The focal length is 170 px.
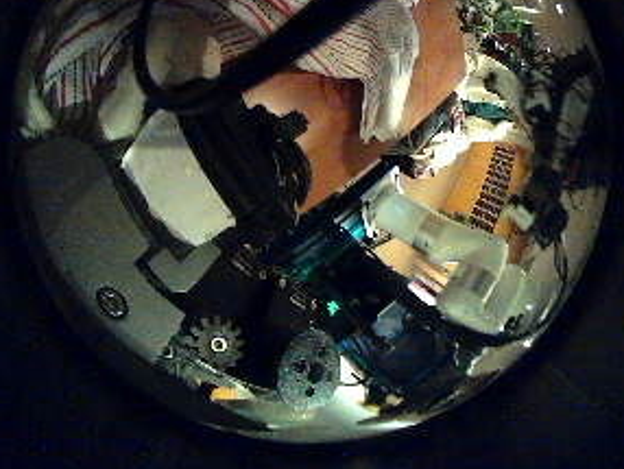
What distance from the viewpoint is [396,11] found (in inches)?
2.26

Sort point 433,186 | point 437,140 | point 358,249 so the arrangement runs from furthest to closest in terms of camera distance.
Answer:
point 433,186 > point 437,140 > point 358,249

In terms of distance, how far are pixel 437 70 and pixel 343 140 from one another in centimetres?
29.9

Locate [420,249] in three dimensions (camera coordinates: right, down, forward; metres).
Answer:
(0.215, 0.052, 0.326)

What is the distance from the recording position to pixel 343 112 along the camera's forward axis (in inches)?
5.58

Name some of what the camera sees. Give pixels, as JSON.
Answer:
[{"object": "garment", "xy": [286, 16]}]

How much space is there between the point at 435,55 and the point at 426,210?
329 millimetres

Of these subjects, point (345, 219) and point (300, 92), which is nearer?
point (300, 92)

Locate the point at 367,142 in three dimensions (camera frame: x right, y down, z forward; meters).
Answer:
(0.076, -0.113, 0.188)

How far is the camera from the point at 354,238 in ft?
1.443

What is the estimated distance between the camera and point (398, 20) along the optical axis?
2.67 inches

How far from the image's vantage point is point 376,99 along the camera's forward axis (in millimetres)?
145

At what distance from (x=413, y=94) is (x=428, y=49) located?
117mm

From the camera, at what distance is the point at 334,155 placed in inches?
6.92

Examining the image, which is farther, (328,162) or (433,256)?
(433,256)

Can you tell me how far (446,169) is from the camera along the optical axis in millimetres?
2710

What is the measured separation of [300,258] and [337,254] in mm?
109

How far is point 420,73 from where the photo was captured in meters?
0.151
